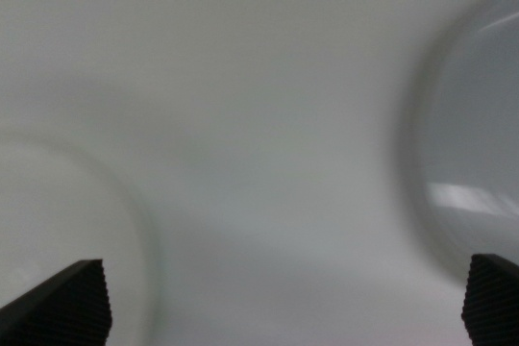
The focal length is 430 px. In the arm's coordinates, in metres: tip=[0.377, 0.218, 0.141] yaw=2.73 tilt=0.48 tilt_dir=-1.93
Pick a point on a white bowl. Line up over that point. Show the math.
White bowl: at (41, 211)
Going straight down, the gripper lands at: (288, 255)
Gap right in the image ≈ -0.146 m
Gap up in the image ≈ 0.025 m
Image right, in the arm's axes = (cos(yaw), sin(yaw)) = (cos(2.73), sin(2.73)) = (-0.916, 0.400)
Image up, in the arm's axes = (-sin(yaw), cos(yaw)) = (-0.400, -0.916)
Move = gap right × image right + gap up × image up = -0.146 × (-0.916, 0.400) + 0.025 × (-0.400, -0.916) = (0.124, -0.081) m
Target = tip + move = (0.377, 0.218) + (0.124, -0.081) = (0.501, 0.137) m
Length of the move = √(0.124² + (-0.081)²) = 0.148 m
Lined up already (within 0.02 m)? 0.148 ≥ 0.02, so no
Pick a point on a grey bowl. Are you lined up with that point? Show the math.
Grey bowl: at (511, 163)
Going straight down, the gripper lands at: (288, 255)
Gap right in the image ≈ 0.132 m
Gap up in the image ≈ 0.057 m
Image right, in the arm's axes = (cos(yaw), sin(yaw)) = (cos(2.73), sin(2.73)) = (-0.916, 0.400)
Image up, in the arm's axes = (-sin(yaw), cos(yaw)) = (-0.400, -0.916)
Move = gap right × image right + gap up × image up = 0.132 × (-0.916, 0.400) + 0.057 × (-0.400, -0.916) = (-0.144, 0.001) m
Target = tip + move = (0.377, 0.218) + (-0.144, 0.001) = (0.233, 0.219) m
Length of the move = √((-0.144)² + 0.001²) = 0.144 m
Lined up (within 0.02 m)? 0.144 ≥ 0.02, so no
